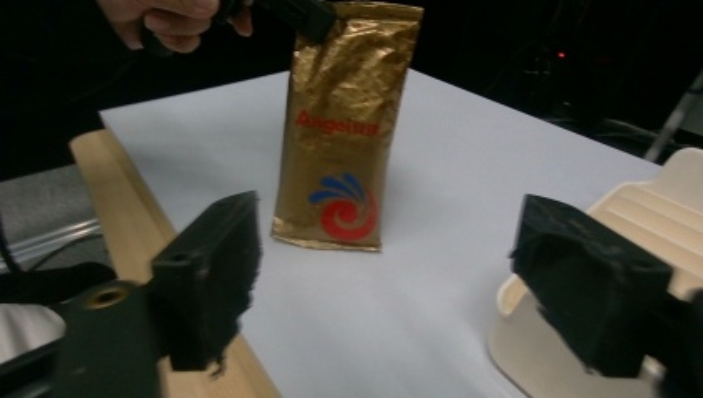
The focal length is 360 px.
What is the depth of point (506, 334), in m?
0.206
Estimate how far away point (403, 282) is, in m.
0.286
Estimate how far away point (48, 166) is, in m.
1.167
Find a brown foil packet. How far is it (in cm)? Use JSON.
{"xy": [350, 70], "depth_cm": 26.3}
